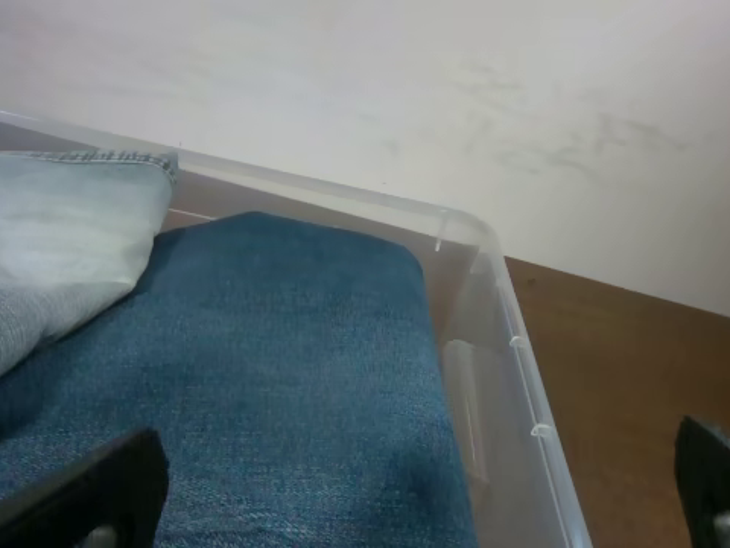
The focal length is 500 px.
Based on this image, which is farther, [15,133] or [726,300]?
[726,300]

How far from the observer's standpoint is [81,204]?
0.27m

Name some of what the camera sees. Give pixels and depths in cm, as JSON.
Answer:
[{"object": "light jeans", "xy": [23, 261], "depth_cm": 22.8}, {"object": "dark jeans", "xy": [254, 366], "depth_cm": 19.1}]

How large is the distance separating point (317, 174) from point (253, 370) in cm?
46.7

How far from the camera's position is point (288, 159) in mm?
627

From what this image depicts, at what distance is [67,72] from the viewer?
629mm

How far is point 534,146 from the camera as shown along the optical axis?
1.849ft

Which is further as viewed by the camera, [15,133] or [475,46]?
[475,46]

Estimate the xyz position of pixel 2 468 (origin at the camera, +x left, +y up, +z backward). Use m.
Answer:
(0.105, -0.056, -0.150)

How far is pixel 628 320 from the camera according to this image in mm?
538

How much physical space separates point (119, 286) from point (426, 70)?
43.5 centimetres

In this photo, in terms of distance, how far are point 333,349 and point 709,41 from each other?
0.54 m

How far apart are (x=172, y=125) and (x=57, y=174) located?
373mm

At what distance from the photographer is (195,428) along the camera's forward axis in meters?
0.16

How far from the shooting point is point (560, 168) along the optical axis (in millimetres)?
568

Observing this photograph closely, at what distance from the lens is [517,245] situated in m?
0.62

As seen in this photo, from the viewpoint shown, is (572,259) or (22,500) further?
(572,259)

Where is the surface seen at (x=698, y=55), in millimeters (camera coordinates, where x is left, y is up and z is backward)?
(-352, 231, -491)
